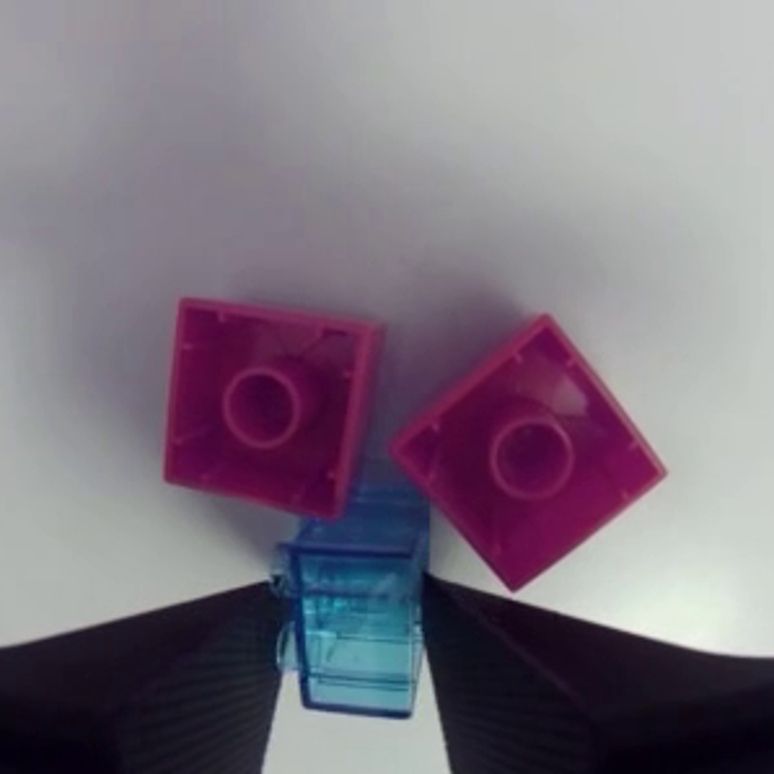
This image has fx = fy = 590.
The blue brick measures 0.9 inches across.
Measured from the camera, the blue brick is 3.5 inches away.
